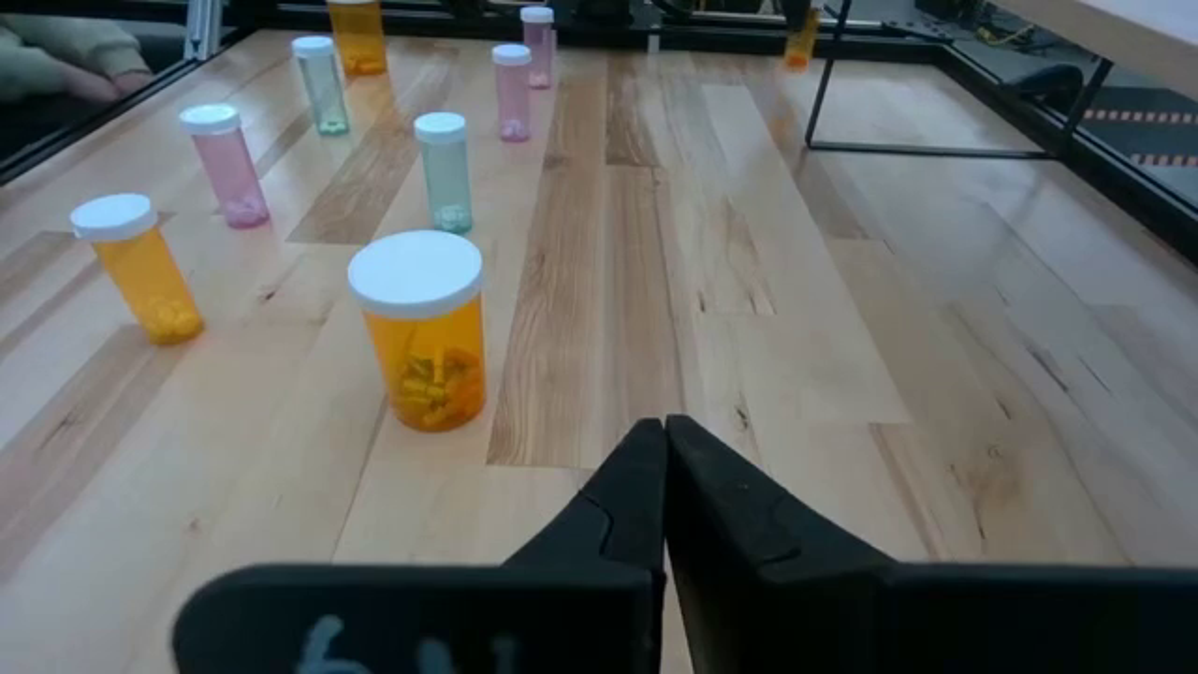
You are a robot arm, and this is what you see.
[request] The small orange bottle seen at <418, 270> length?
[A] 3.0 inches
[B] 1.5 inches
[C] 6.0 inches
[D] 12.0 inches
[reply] A
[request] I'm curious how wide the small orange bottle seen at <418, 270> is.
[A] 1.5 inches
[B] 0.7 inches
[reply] A
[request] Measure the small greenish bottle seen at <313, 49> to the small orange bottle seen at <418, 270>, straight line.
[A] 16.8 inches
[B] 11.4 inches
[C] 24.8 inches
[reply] B
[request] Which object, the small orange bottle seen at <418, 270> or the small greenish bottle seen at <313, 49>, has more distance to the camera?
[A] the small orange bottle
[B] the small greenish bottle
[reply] B
